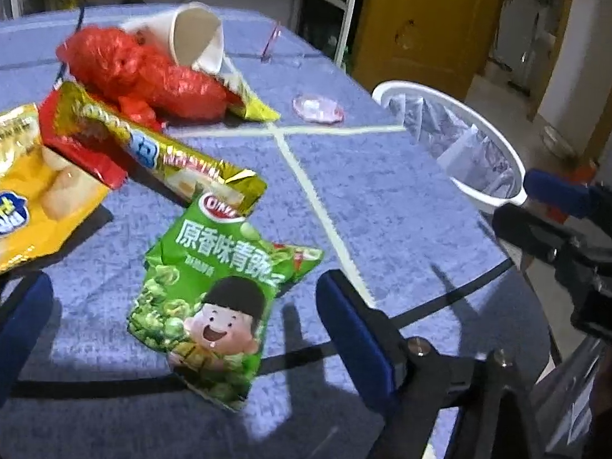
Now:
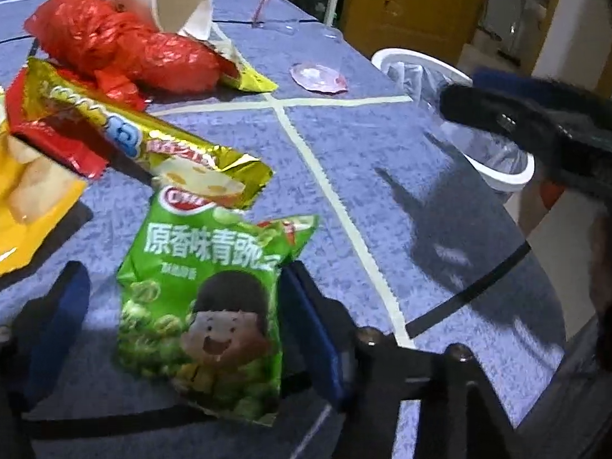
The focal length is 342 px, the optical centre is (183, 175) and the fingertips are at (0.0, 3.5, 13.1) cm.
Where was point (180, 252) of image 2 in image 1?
[204, 250]
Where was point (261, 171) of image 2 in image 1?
[258, 184]
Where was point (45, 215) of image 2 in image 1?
[72, 214]
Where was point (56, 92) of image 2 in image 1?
[87, 111]
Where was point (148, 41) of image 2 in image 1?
[166, 73]
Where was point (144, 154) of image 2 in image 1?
[160, 166]
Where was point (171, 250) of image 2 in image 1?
[197, 247]
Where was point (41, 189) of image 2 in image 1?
[71, 192]
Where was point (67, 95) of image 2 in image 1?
[97, 114]
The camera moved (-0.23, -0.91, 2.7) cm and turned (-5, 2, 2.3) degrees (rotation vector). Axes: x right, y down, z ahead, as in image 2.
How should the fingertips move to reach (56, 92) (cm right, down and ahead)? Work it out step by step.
Match in image 1: (87, 111)
Lens distortion: too large to triangulate
Estimated depth ≈ 14.8 cm
Right of the camera ≈ -5.9 cm
Down from the camera ≈ -3.9 cm
Offset = (right, down, depth) - fingertips = (-5.9, -3.9, 14.8) - (0.0, 3.5, 13.1) = (-5.9, -7.4, 1.7) cm
Between the fingers? no
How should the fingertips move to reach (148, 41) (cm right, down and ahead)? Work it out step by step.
Match in image 1: (166, 73)
Lens distortion: small
Corrected for the turn = (166, 73) rotated by (5, -2, -2.3) degrees = (148, 40)
Shift in y = 40 - 41 = -1 px, too small to triangulate
Estimated depth ≈ 18.2 cm
Right of the camera ≈ -2.0 cm
Down from the camera ≈ -7.6 cm
Offset = (right, down, depth) - fingertips = (-2.0, -7.6, 18.2) - (0.0, 3.5, 13.1) = (-2.0, -11.1, 5.1) cm
Between the fingers? no
